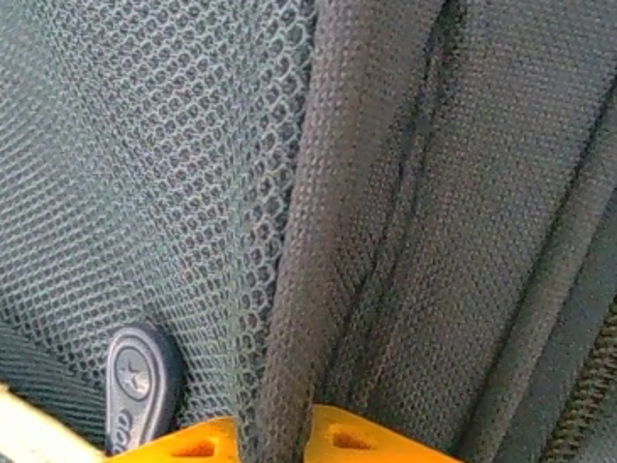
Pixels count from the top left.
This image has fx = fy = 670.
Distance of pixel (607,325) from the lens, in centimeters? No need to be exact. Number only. 12
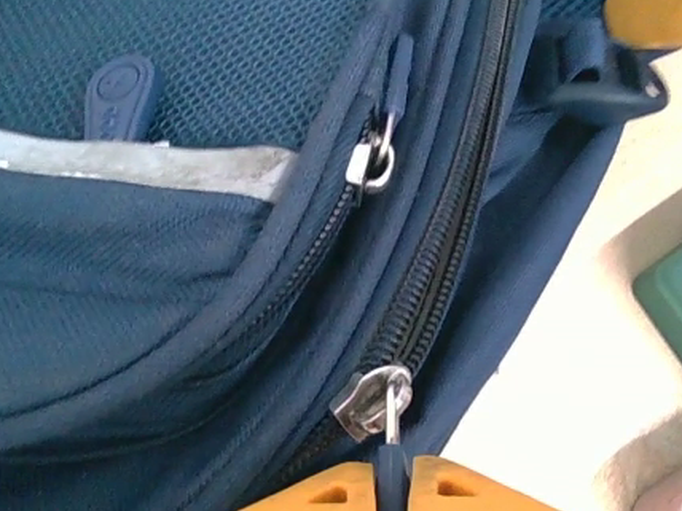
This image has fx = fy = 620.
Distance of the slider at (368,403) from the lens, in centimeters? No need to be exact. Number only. 12
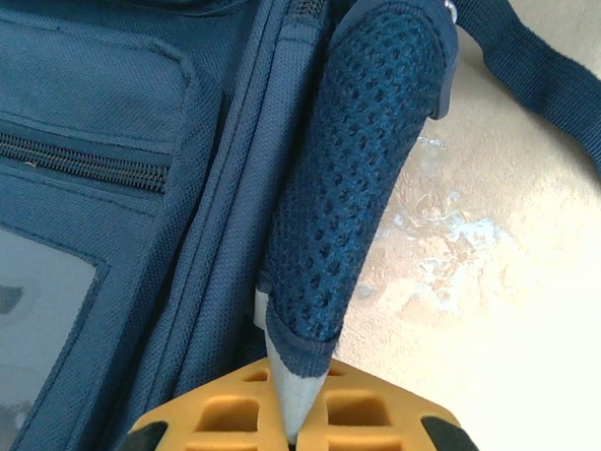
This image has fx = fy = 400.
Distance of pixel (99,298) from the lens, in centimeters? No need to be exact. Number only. 9
